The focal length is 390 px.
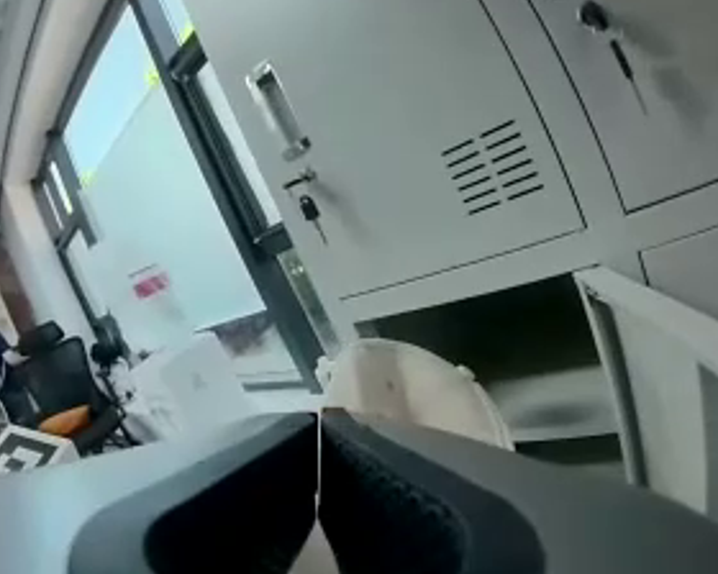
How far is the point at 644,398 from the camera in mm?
298

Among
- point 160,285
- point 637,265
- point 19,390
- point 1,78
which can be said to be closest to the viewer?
point 637,265

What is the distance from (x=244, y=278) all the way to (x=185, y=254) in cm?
44.1

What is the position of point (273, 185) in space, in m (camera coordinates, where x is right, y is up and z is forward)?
(-0.097, 0.113, 0.418)

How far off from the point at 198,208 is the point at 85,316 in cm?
226.7

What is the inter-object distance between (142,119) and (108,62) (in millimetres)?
488

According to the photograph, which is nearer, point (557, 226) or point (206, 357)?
point (557, 226)

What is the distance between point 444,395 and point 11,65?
9.072 ft

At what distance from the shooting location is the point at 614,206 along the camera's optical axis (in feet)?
0.861

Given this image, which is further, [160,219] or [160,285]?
[160,219]

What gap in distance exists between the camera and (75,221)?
250.5 centimetres

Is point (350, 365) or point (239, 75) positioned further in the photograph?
point (239, 75)

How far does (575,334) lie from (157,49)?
5.736 ft

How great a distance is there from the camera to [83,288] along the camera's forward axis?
9.628 feet

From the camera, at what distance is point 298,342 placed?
160.0 cm

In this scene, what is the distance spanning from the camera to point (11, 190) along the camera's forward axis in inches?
103.55

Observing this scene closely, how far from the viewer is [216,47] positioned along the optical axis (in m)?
0.374

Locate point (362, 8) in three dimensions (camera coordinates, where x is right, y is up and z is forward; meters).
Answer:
(0.008, 0.239, 0.282)

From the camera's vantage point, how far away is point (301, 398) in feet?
5.773

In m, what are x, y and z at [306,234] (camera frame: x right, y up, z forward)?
(-0.058, 0.058, 0.423)

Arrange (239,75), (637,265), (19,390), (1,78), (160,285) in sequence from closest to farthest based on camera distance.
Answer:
1. (637,265)
2. (239,75)
3. (160,285)
4. (1,78)
5. (19,390)

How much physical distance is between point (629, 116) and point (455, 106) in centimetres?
13.1

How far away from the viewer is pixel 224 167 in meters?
1.436
